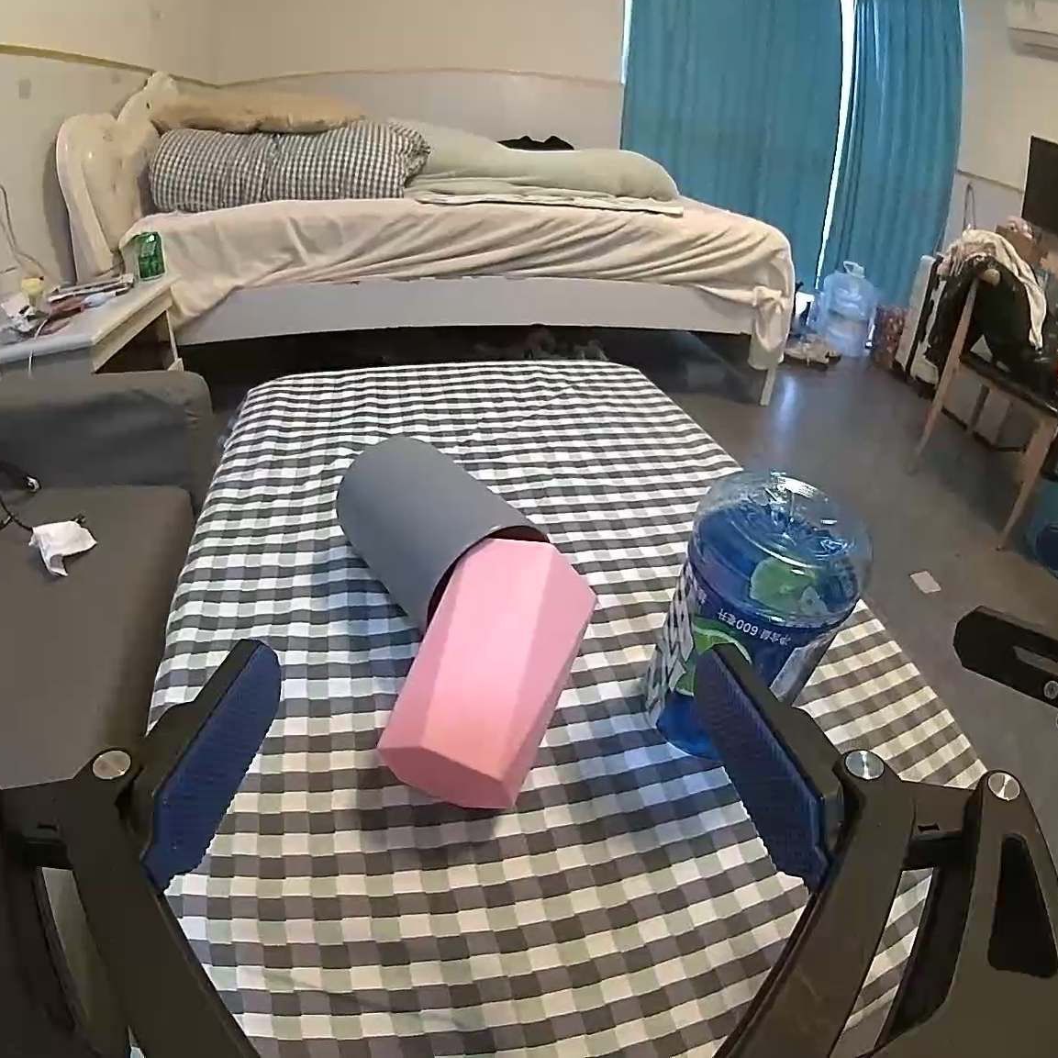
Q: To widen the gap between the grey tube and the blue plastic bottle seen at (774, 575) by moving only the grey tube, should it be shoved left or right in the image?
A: Left
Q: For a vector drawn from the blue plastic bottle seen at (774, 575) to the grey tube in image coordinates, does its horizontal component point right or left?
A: Left
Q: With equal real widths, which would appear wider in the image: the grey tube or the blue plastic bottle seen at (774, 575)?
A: The blue plastic bottle
